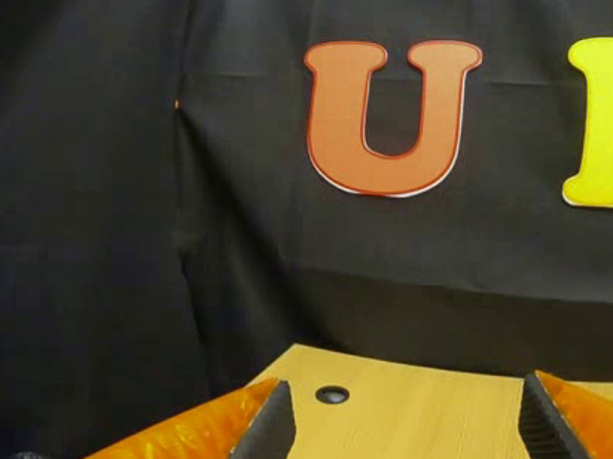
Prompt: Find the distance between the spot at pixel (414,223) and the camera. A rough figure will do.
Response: The spot at pixel (414,223) sits about 76 cm away.

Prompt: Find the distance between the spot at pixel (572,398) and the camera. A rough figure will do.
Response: The spot at pixel (572,398) sits about 11 cm away.

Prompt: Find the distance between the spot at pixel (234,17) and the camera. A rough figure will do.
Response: The spot at pixel (234,17) sits about 81 cm away.

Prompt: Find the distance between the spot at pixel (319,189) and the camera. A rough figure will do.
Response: The spot at pixel (319,189) sits about 82 cm away.

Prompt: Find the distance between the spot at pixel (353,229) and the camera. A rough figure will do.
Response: The spot at pixel (353,229) sits about 81 cm away.

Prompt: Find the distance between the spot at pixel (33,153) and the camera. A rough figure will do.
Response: The spot at pixel (33,153) sits about 63 cm away.

